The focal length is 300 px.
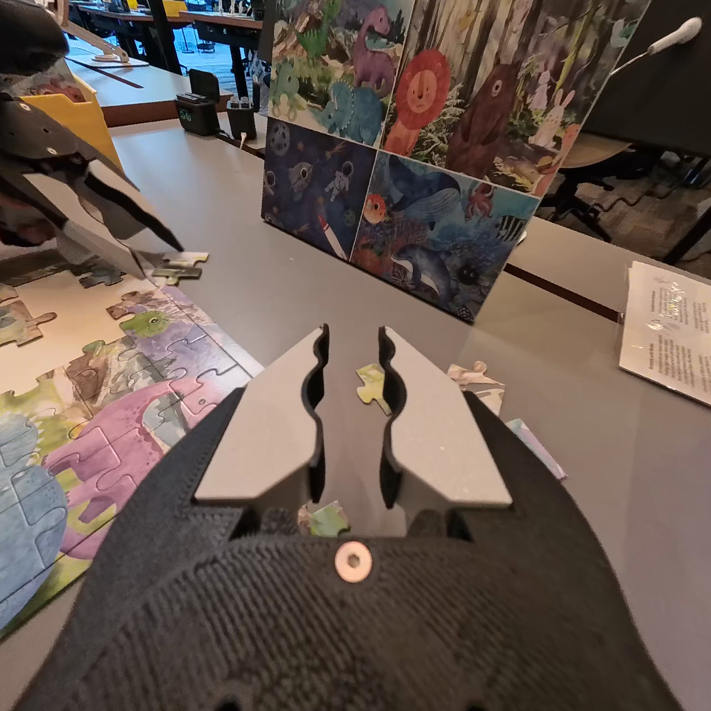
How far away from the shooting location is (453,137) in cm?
24.3

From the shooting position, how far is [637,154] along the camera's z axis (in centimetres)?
146.0

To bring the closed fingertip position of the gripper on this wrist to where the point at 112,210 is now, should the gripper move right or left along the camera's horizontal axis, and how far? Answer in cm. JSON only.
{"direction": "left", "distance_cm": 25.2}

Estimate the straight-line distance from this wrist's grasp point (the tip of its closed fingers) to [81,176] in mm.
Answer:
333

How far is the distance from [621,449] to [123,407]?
353 millimetres

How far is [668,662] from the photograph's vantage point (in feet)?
0.46

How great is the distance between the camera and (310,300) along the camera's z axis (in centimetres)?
29.8

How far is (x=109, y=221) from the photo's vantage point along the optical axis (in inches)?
12.48

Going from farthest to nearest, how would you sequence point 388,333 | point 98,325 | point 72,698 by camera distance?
point 98,325 > point 388,333 > point 72,698

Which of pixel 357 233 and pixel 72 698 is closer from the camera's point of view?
pixel 72 698

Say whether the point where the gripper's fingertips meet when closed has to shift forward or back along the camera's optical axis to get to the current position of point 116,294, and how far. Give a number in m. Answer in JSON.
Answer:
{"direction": "forward", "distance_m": 0.134}

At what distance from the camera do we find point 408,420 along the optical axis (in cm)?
8.2

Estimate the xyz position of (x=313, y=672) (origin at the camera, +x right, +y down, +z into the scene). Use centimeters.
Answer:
(-0.6, 4.2, 3.9)

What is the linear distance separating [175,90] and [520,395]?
3.378ft

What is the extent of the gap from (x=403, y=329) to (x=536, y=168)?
0.508 feet

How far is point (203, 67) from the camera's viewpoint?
161.53 inches

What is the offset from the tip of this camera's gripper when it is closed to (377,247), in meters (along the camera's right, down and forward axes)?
(0.023, -0.100, 0.162)

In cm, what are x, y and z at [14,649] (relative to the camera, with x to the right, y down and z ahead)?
(-15.0, 13.0, 13.2)

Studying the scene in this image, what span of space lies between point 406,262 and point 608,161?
6.266 ft

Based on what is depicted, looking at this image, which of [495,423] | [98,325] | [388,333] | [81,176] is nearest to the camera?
[495,423]

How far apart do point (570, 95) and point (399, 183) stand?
131 mm

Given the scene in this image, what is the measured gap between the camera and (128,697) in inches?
1.46

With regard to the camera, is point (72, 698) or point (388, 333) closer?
point (72, 698)

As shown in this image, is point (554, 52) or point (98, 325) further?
point (98, 325)

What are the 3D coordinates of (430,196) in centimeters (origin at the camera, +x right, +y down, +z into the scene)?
(6.7, -14.3, 26.8)

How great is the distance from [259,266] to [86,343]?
0.17m

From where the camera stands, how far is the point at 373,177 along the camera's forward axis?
29.2cm
